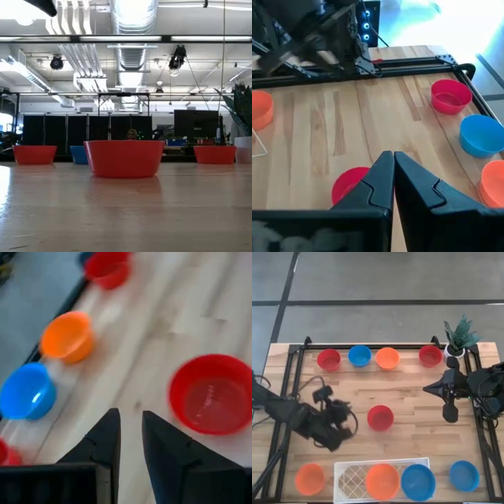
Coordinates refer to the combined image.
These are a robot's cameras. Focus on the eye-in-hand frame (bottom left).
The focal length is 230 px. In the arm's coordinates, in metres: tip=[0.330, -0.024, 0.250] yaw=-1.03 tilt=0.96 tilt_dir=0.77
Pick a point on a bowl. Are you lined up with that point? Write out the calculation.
Bowl: at (215, 394)
Spot straight below the gripper: (174, 488)
Gap right in the picture ≈ 0.079 m
Gap up in the picture ≈ 0.124 m
Picture right, in the arm's axes = (cos(yaw), sin(yaw)) = (cos(-1.03), sin(-1.03)) = (0.515, -0.857)
Picture up, in the arm's axes = (-sin(yaw), cos(yaw)) = (0.857, 0.515)
Move = gap right × picture right + gap up × picture up = 0.079 × (0.515, -0.857) + 0.124 × (0.857, 0.515) = (0.147, -0.004) m
Goal = tip + move = (0.330, -0.024) + (0.147, -0.004) = (0.477, -0.028) m
Length of the move = √(0.147² + (-0.004)²) = 0.147 m
Lined up (within 0.02 m)? 0.147 ≥ 0.02, so no
